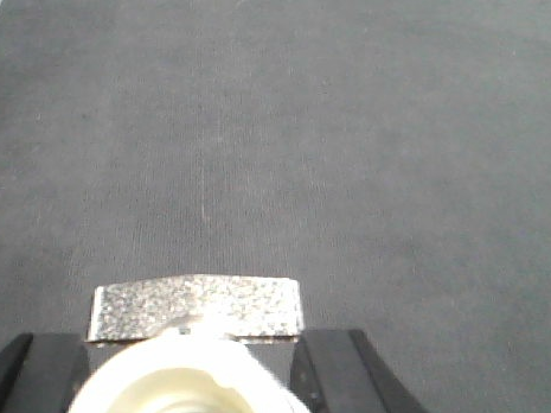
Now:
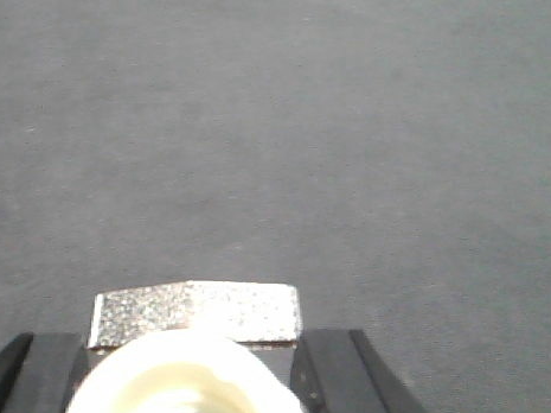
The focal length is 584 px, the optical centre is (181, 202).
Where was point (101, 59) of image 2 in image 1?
[290, 72]
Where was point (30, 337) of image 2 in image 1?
on the gripper
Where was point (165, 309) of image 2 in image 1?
moved
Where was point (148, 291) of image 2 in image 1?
moved
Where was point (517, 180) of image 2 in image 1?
out of view
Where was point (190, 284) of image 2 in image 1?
moved
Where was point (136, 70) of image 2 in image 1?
[328, 88]
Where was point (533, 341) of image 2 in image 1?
out of view
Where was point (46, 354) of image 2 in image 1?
on the gripper
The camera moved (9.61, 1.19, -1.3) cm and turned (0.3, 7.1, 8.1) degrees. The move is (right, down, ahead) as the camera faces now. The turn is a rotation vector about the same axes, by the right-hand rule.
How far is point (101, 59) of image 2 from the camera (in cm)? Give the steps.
In image 1: (290, 72)
Lens distortion: small
Corrected for the turn = (290, 72) rotated by (-0.3, -7.1, -8.1) degrees = (198, 68)
Shift in x = 198 − 101 = 97 px
Pixels from centre = 198 − 181 = 17 px
Depth = (focal length × move right − pixels from centre × move ahead) ÷ shift = (584 × 9.61 − 17 × (-1.3)) ÷ 97 = (5612.24 − (-22.1)) ÷ 97 = 5634.34 ÷ 97 = 58.1 cm
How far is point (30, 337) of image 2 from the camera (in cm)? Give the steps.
In image 1: it moves with the camera, so can't triangulate
Estimated depth ≈ 10.6 cm
